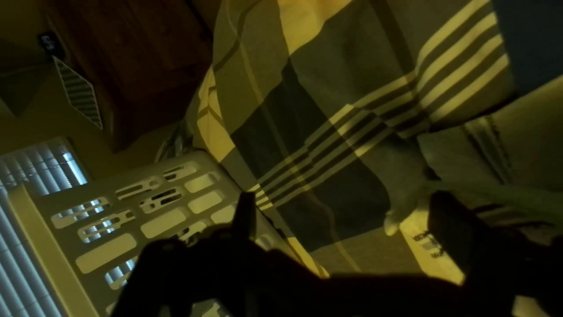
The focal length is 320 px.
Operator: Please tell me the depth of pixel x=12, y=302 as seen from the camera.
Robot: From the lens, pixel x=12, y=302 is about 52.6 inches away.
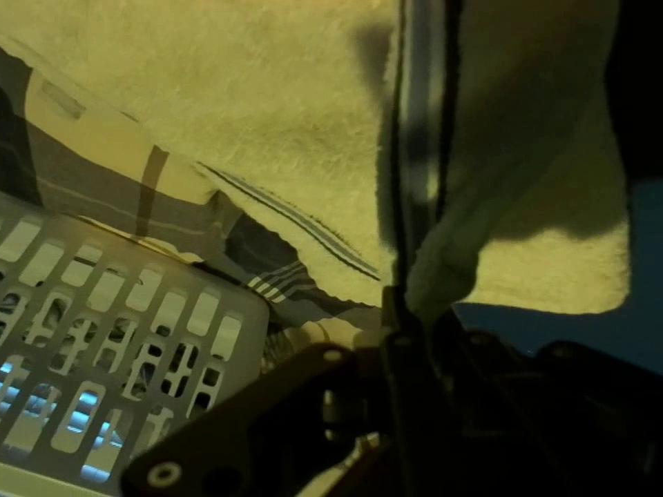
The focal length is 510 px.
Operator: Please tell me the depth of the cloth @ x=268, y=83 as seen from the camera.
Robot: From the lens, the cloth @ x=268, y=83 is about 7.1 inches away.
